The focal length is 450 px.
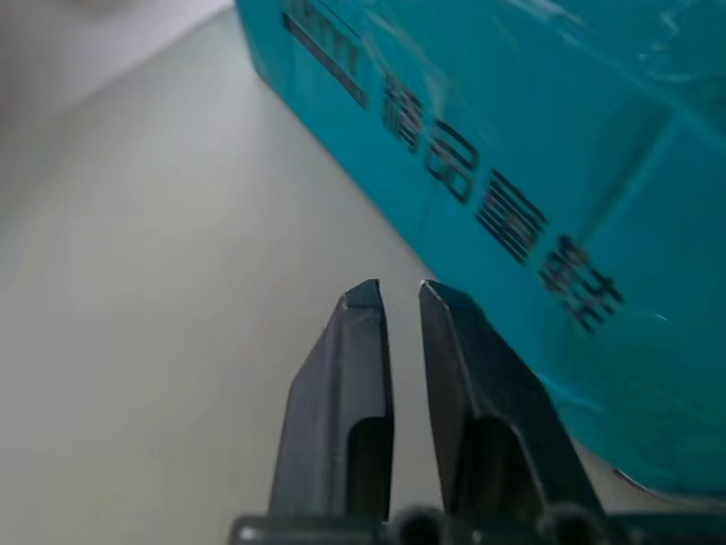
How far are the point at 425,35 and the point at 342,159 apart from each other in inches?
2.82

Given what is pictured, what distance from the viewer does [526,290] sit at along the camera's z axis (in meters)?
0.120

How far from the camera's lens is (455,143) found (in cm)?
11.9

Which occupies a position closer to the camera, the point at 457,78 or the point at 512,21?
the point at 512,21

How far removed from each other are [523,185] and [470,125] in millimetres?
21

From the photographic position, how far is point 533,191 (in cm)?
10.4

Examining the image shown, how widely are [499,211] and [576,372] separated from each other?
4.7 cm

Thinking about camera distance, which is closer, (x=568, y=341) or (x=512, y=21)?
(x=512, y=21)

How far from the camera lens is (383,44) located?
126 mm

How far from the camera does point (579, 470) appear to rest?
0.060 m

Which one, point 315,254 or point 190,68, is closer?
point 315,254

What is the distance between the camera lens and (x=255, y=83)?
0.668ft

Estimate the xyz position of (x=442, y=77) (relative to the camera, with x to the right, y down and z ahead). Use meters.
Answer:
(0.020, -0.050, 0.112)

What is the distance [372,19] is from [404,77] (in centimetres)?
1.9

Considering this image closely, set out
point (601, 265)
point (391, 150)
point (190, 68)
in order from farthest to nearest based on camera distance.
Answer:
point (190, 68) > point (391, 150) > point (601, 265)

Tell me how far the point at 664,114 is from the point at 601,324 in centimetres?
4.9

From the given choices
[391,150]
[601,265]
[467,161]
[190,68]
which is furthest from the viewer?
[190,68]

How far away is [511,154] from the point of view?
0.105 metres

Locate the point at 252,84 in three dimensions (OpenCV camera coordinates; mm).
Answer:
(-50, -87, 203)

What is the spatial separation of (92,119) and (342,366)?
0.626ft

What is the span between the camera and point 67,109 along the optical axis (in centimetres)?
19.9

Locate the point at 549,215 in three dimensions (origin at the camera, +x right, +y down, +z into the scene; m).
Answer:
(0.043, -0.014, 0.103)

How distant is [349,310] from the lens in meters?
0.079
